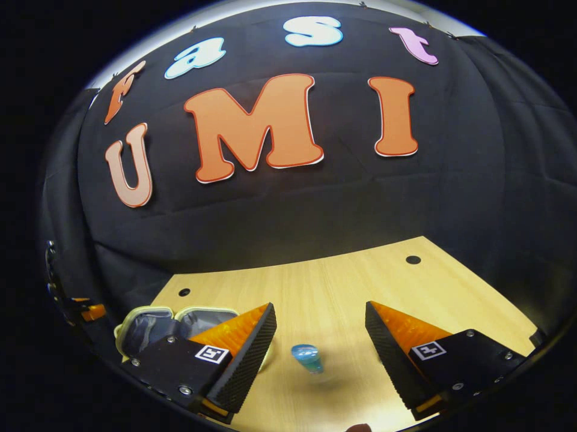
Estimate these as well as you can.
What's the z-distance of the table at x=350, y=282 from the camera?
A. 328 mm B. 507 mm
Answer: B
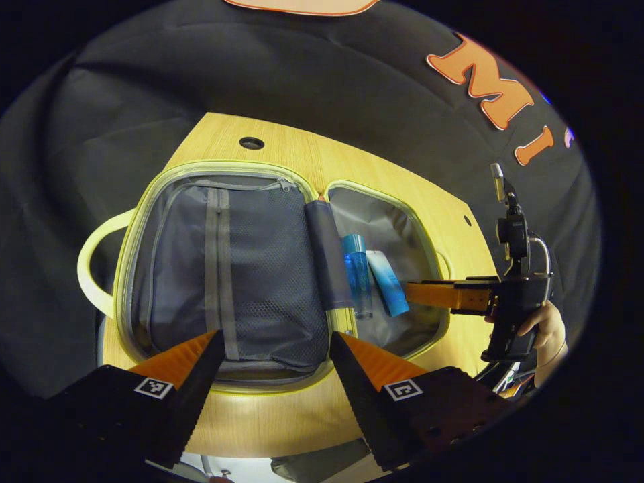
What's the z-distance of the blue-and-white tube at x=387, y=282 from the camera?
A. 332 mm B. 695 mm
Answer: A
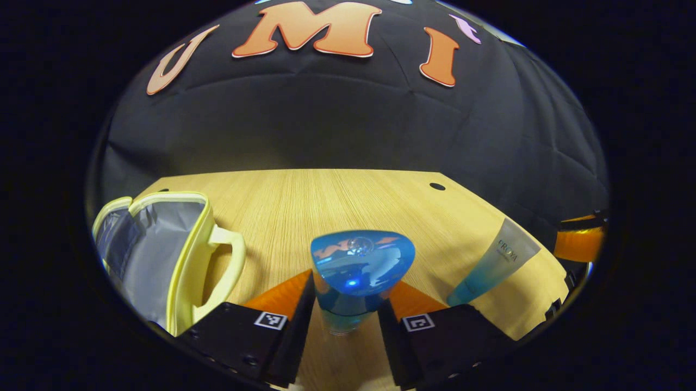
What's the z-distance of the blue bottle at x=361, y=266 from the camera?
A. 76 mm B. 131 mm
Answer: A
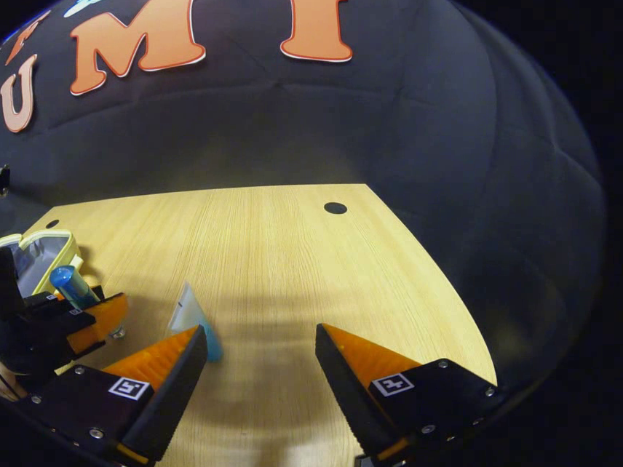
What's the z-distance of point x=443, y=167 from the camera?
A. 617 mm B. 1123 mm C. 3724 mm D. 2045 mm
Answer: A
